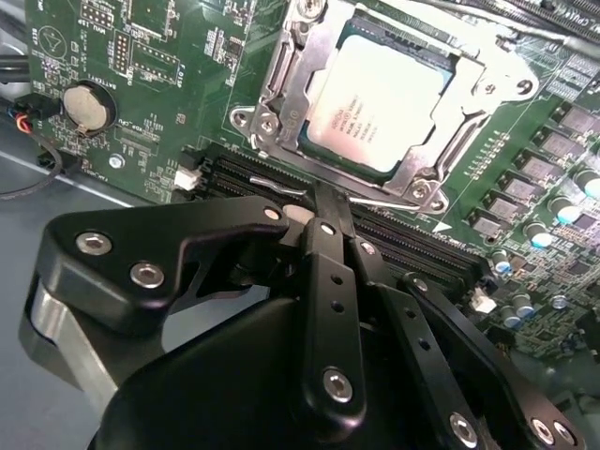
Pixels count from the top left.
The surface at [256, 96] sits 15.4 cm from the camera.
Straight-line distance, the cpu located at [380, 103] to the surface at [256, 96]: 5.1 cm.
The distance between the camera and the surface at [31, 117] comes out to 15.9 cm.
